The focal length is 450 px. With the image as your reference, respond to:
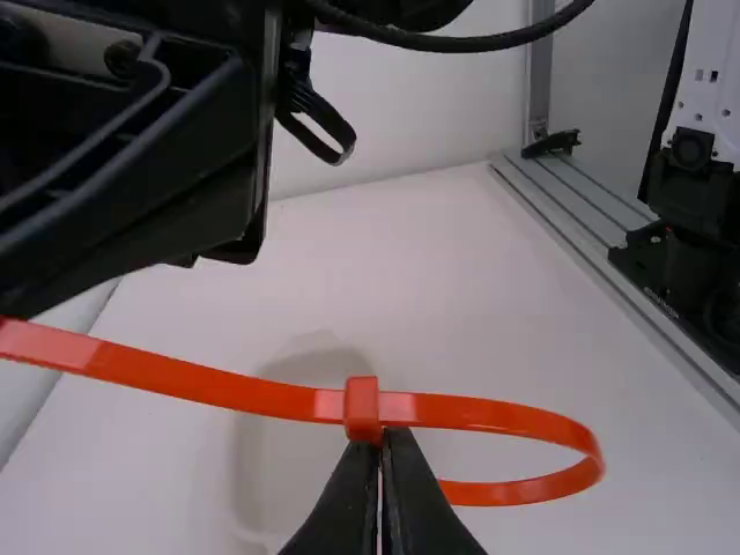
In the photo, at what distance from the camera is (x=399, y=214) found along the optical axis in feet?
2.562

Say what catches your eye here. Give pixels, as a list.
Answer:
- tie [461, 413]

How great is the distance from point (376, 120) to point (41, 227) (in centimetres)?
84.1

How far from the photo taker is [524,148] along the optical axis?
32.48 inches

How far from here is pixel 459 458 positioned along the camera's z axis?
1.249 feet

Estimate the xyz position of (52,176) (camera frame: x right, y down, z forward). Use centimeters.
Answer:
(-5.1, -1.7, 7.0)

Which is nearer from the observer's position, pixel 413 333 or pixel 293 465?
pixel 293 465

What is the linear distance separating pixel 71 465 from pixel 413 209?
0.587 meters

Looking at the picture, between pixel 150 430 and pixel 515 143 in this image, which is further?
pixel 515 143

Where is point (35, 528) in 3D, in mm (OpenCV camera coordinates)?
(-298, 214, 388)

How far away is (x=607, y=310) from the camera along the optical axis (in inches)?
19.83

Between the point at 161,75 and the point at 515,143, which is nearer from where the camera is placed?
the point at 161,75

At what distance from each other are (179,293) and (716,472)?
664mm

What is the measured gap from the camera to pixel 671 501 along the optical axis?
327 millimetres

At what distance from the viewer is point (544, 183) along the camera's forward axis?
2.405 ft

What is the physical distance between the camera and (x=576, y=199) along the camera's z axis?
26.30 inches

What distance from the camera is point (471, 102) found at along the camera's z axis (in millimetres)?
851

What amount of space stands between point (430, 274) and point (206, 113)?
1.767 ft
